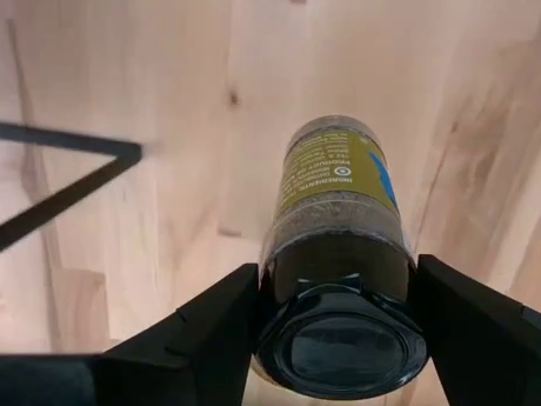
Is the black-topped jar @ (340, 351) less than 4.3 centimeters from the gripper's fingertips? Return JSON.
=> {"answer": true}
